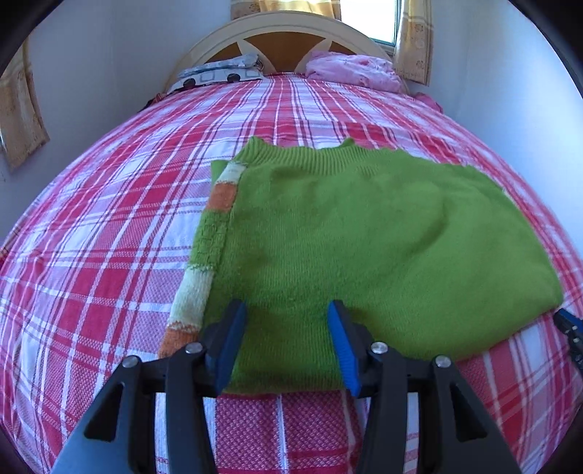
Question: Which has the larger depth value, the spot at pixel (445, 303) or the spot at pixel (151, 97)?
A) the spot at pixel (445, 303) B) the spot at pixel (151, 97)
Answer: B) the spot at pixel (151, 97)

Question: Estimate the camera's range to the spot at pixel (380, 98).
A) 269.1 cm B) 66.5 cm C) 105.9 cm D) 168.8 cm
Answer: B) 66.5 cm

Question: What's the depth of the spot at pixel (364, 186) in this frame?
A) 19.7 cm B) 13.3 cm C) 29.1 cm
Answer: A) 19.7 cm

